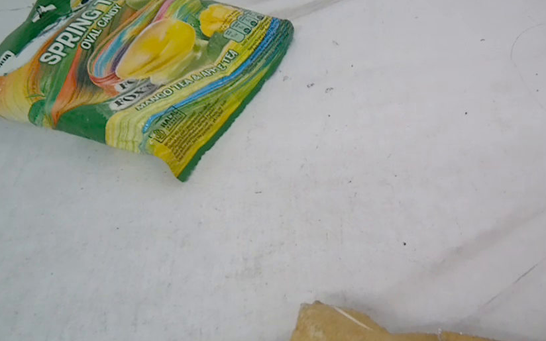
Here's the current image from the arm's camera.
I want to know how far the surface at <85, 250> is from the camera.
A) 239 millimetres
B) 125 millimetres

A)

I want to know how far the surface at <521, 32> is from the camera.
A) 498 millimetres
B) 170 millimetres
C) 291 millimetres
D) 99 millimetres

C)

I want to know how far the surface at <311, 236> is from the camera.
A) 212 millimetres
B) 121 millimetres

A)

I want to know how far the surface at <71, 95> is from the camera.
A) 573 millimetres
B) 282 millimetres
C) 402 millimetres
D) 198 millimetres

B)

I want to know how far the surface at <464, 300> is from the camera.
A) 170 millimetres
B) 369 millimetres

A)

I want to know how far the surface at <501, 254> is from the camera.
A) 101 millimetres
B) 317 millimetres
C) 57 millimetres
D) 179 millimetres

D)

